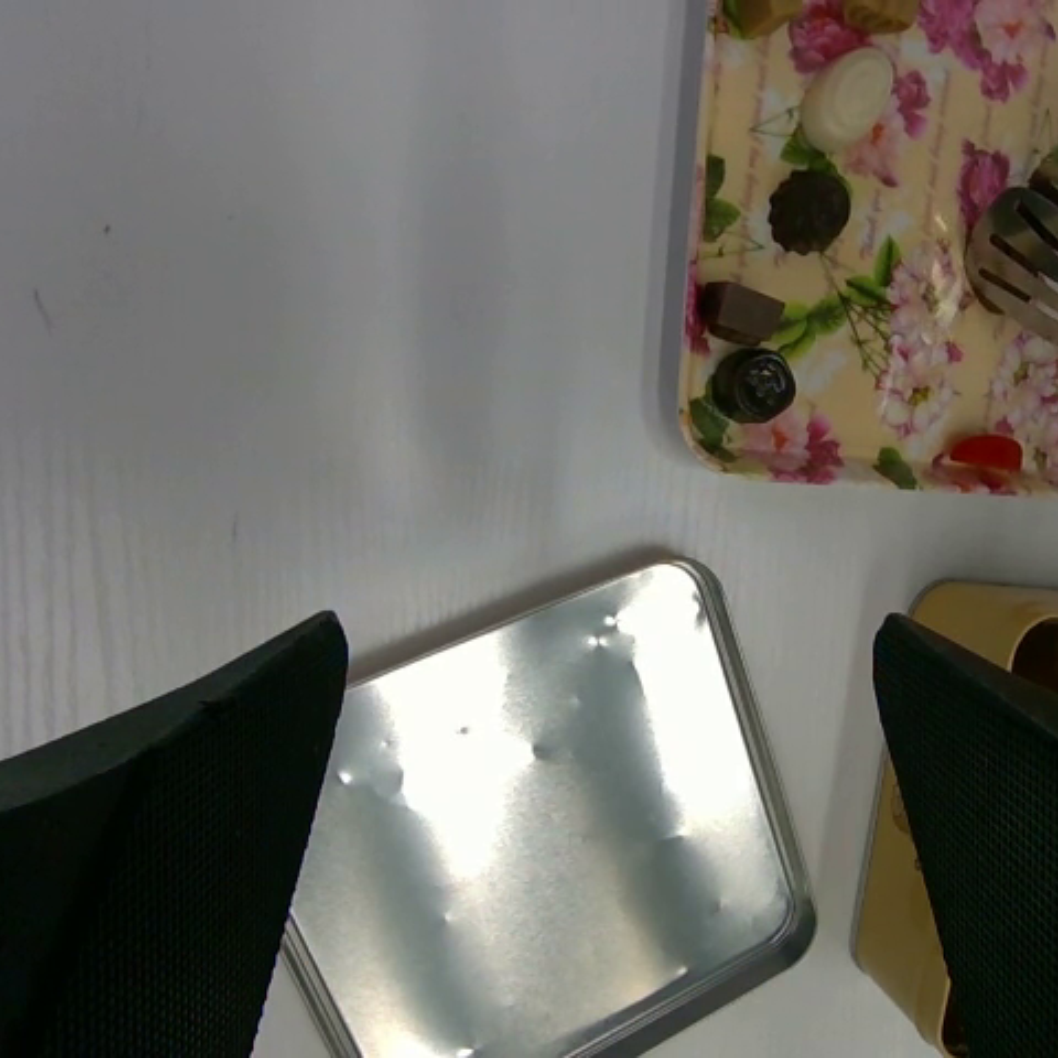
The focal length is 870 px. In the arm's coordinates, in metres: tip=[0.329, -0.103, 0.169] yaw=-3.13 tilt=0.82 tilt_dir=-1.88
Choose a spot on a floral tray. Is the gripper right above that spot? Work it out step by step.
Floral tray: at (1006, 82)
Where the gripper would land: (468, 541)
Error right in the picture ≈ 0.208 m
Error up in the picture ≈ 0.173 m
Picture right, in the arm's axes = (cos(yaw), sin(yaw)) = (cos(-3.13), sin(-3.13)) = (-1.000, -0.012)
Picture up, in the arm's axes = (-sin(yaw), cos(yaw)) = (0.012, -1.000)
Move = error right · picture right + error up · picture up = 0.208 · (-1.000, -0.012) + 0.173 · (0.012, -1.000) = (-0.206, -0.175) m
Goal = tip + move = (0.329, -0.103) + (-0.206, -0.175) = (0.123, -0.278) m
Distance to move = √((-0.206)² + (-0.175)²) = 0.270 m
Lined up (within 0.02 m)? 0.270 ≥ 0.02, so no
